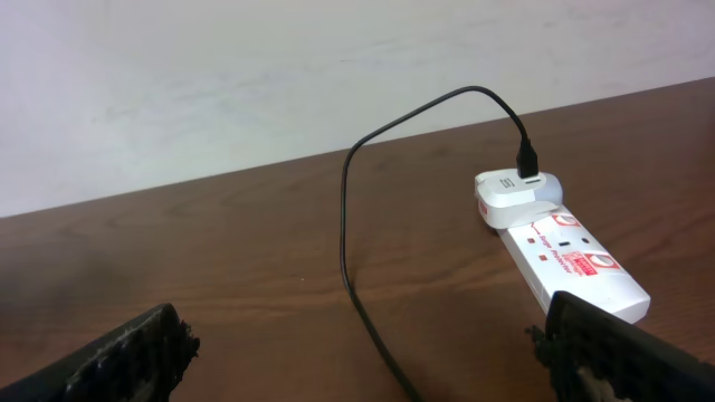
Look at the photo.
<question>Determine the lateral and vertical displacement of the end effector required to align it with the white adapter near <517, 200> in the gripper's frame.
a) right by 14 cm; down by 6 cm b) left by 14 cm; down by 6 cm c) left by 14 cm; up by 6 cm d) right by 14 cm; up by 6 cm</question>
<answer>a</answer>
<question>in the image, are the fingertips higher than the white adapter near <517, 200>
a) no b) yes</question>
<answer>a</answer>
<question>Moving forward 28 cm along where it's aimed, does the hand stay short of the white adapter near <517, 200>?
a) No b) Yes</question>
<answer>a</answer>
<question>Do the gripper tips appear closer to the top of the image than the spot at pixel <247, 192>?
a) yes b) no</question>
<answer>b</answer>
